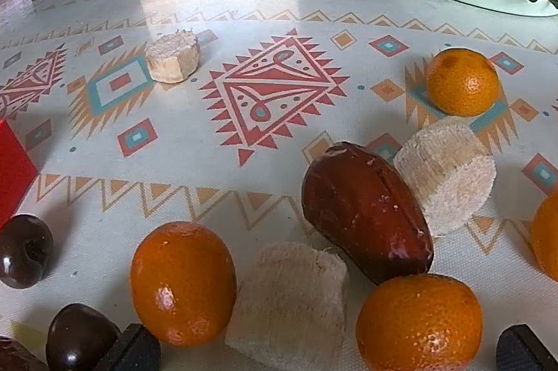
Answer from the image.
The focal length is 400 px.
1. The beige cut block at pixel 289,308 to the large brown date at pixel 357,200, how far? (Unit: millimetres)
Approx. 35 mm
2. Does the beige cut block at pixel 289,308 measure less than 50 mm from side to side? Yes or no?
Yes
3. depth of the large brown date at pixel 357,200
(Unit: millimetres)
Approx. 108 mm
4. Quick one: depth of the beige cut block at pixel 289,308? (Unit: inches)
Approx. 3.6 in
